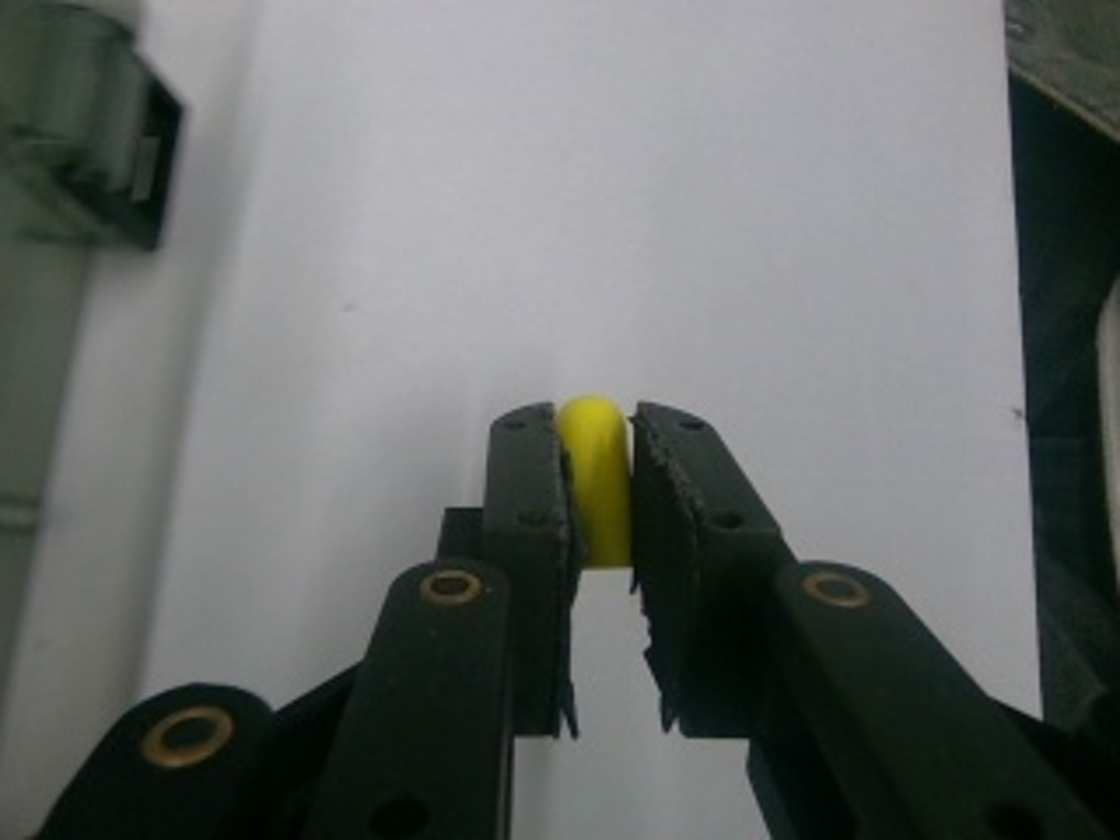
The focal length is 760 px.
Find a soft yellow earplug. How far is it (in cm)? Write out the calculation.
Position in the image: (593, 425)
Edge pixels: (588, 396), (604, 563)
Span in pixels = √((604 − 588)² + (563 − 396)²) = 168 px
Physical span ≈ 2.3 cm
Depth = focal length × physical span / span in pixels = 760 × 2.3 / 168 = 10.4 cm
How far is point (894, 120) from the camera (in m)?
0.16
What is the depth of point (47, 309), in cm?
11.7
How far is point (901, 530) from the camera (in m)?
0.14
